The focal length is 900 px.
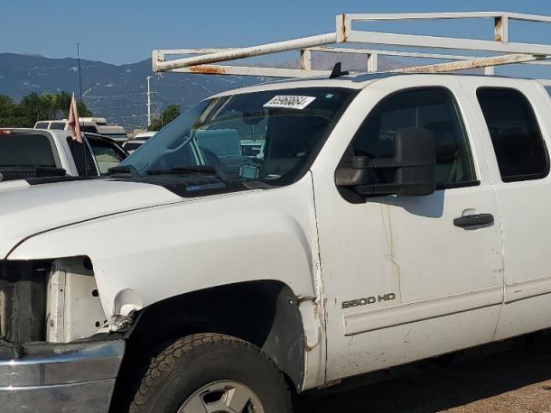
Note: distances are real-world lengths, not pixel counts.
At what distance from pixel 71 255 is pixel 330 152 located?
1479 mm

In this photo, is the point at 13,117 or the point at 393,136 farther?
the point at 13,117

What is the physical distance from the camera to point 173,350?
374 cm

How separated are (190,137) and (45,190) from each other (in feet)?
3.84

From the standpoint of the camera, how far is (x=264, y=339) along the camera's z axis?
14.0 ft

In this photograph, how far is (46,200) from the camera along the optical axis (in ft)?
12.5

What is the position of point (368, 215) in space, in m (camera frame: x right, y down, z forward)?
(0.46, 0.04, 4.40)

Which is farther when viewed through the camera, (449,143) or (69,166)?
(69,166)

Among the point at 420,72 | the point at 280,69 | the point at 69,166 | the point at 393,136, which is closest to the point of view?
the point at 393,136

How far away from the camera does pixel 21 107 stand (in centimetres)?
7631

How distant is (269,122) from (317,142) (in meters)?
0.45

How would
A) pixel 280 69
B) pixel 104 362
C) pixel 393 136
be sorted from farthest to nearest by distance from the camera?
pixel 280 69 > pixel 393 136 > pixel 104 362

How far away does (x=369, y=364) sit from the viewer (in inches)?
176

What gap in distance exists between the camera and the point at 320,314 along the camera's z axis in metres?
4.20

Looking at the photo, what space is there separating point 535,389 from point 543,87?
6.80 ft

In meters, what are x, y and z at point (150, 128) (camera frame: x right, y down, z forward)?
(-3.81, -2.37, 27.86)

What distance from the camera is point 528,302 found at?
513 cm

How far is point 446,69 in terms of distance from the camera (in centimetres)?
604

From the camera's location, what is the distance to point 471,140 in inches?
197

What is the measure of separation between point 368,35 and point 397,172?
74cm

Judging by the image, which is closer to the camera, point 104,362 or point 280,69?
point 104,362

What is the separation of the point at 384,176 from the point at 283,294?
0.79m

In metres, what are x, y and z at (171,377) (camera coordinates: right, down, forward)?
(-0.43, 0.70, 3.64)
